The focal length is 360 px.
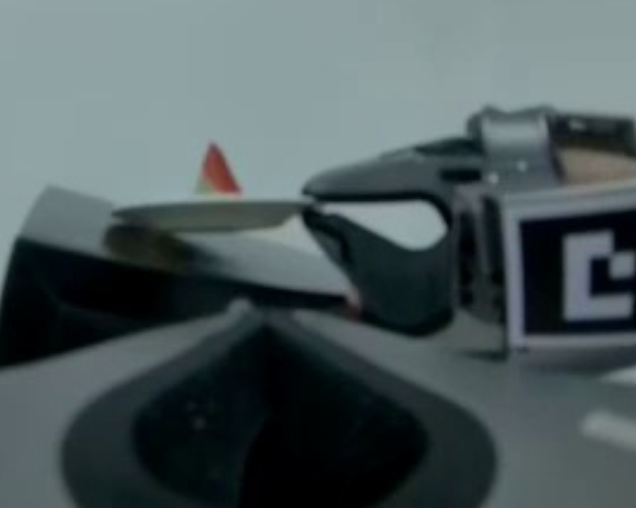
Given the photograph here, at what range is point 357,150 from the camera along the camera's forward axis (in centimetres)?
67.9

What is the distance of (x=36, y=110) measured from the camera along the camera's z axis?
1.151ft

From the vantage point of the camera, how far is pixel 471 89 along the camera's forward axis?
0.748 m

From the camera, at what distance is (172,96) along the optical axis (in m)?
0.451

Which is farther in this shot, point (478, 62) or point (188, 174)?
point (478, 62)

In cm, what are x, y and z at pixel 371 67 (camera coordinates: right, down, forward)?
(12.0, -37.4, 66.6)

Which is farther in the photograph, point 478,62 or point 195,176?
point 478,62

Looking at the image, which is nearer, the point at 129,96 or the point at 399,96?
the point at 129,96

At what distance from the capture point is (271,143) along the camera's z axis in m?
0.566

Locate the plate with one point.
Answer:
[205,217]

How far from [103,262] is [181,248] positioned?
0.068 m

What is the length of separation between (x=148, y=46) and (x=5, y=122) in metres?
0.227

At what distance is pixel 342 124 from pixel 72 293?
606mm

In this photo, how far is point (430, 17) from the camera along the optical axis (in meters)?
0.762

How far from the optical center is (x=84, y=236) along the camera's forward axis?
136 millimetres

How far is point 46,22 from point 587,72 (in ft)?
3.191

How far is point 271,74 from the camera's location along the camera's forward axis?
0.539m

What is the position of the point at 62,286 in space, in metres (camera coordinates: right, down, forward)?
(-0.091, 0.017, 0.115)
